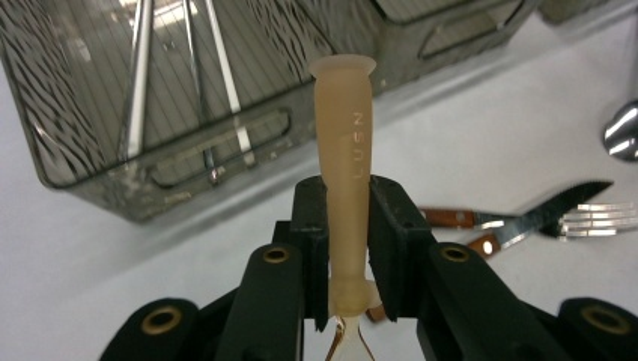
Operator: Is the camera more than 9.4 cm away from the spot at (233, 266)?
Robot: yes
Operator: Let me know the depth of the spot at (65, 211). A rough figure will do. Tell me briefly.
Robot: Depth: 21 cm.
Operator: quick q: the spot at (382, 227) farther from cam than the spot at (509, 242)?
Robot: no
Operator: Work out how far the spot at (382, 227) is from the spot at (584, 288). A rough figure will do. Tell me briefly.
Robot: I get 21 cm.
Operator: i need the depth for the spot at (432, 45)
A rough figure will do. Tell me briefly.
Robot: Looks like 23 cm.
Operator: I need to know if the spot at (477, 124) is closer than 50 cm to the camera.
Robot: yes
